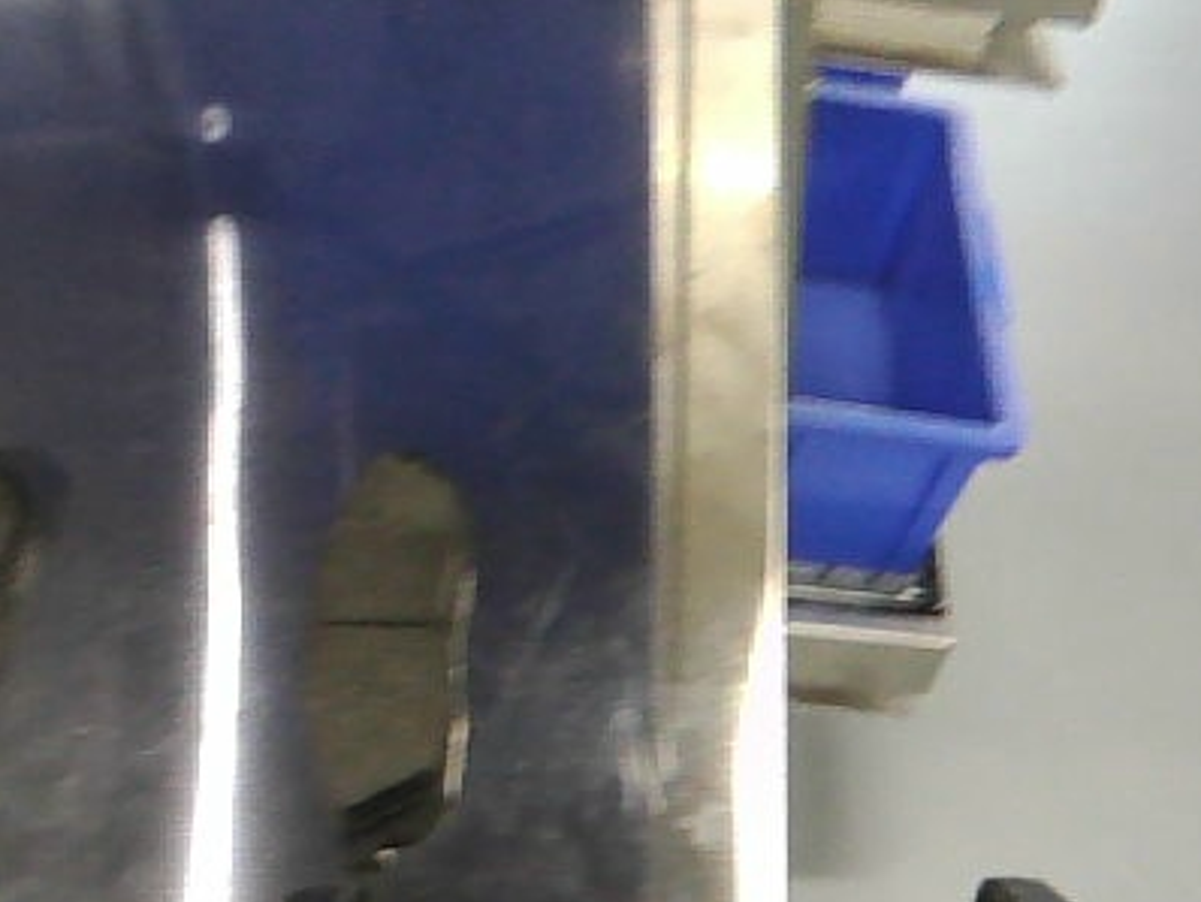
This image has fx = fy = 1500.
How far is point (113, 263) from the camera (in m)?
0.436
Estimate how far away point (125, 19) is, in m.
0.504
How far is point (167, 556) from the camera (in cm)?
37.6
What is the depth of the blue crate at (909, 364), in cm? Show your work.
Actual size ≈ 36.2 cm
Edges: (899, 572), (923, 102)
Size in the image = √((923 - 899)² + (572 - 102)²) = 471 px
Distance = focal length · actual size / size in the image = 1500 · 36.2 / 471 = 115.3 cm
